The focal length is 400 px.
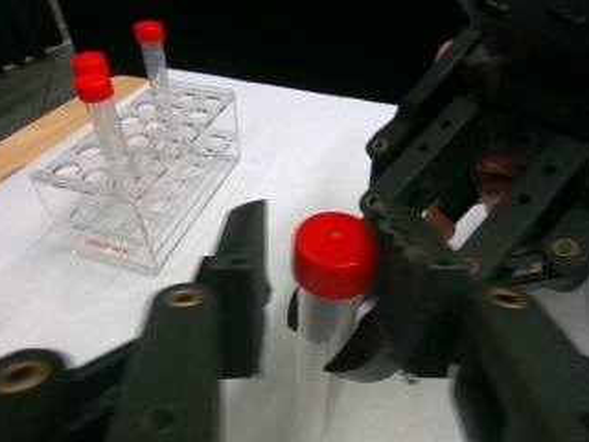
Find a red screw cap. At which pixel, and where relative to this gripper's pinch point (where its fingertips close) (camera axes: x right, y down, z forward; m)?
(334, 267), offset (0.002, 0.003, -0.024)

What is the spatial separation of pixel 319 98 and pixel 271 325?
0.325 metres

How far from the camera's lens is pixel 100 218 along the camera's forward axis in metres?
0.306

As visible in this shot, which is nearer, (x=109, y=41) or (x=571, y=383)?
(x=571, y=383)

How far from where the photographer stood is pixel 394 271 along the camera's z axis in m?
0.084

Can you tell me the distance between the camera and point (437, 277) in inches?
2.71

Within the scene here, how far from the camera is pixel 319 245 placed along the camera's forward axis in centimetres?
9.4

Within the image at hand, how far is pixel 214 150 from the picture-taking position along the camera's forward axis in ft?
1.214

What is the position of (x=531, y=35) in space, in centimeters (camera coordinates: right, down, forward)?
(6.9, -5.4, 11.8)

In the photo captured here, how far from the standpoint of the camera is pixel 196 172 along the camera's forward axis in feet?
1.189

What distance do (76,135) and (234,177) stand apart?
0.196m

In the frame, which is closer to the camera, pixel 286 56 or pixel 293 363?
pixel 293 363

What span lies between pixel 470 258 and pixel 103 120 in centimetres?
22.8

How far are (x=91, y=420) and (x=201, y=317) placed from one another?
0.073 ft

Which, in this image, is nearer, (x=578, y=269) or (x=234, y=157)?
(x=578, y=269)

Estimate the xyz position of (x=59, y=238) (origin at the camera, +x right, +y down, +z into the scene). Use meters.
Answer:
(-0.188, 0.014, 0.314)

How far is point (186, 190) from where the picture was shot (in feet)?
1.139

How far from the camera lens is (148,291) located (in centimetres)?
27.7
